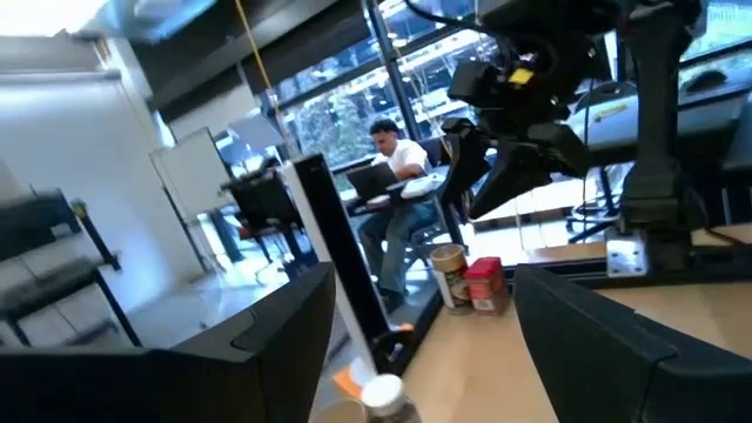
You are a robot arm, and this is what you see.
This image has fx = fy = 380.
claw alignment to the white-lidded jar at column 388, row 403: Left 0.2 centimetres and down 24.2 centimetres
approach-axis distance from the gripper tips to the white-lidded jar at column 388, row 403: 18.7 centimetres
